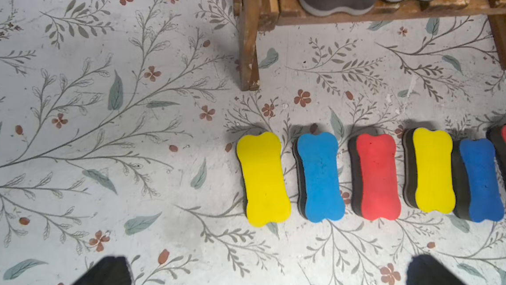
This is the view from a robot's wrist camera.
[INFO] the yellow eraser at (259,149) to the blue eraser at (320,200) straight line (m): 0.067
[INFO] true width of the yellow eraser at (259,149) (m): 0.033
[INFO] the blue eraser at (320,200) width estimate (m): 0.034
